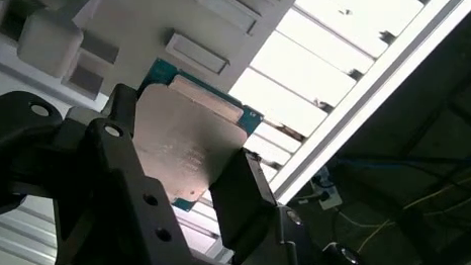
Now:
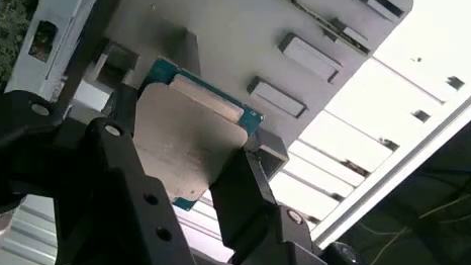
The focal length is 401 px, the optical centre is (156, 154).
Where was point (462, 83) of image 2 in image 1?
[394, 37]
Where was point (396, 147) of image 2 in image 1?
[331, 109]
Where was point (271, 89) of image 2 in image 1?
[188, 42]
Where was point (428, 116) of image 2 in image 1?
[361, 75]
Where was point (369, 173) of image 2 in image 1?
[306, 138]
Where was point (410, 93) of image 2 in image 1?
[341, 49]
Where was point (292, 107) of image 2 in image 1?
[213, 63]
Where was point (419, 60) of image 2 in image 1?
[348, 12]
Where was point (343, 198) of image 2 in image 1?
[281, 167]
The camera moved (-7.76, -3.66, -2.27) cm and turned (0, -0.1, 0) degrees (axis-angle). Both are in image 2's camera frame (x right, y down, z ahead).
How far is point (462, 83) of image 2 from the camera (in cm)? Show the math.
Match in image 1: (394, 37)
Lens distortion: too large to triangulate
Estimated depth ≈ 37.4 cm
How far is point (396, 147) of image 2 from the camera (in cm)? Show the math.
Match in image 1: (331, 109)
Lens distortion: small
With the camera's turn undone = (331, 109) rotated by (0, 0.1, 0) degrees = (332, 109)
Shift in x = 332 - 396 = -64 px
Pixels from centre = 332 - 156 = 176 px
Depth = (focal length * move right - pixels from centre * move ahead) / shift = (401 * (-7.76) - 176 * (-2.27)) / (-64) = (-3111.76 - (-399.52)) / (-64) = -2712.24 / (-64) = 42.4 cm
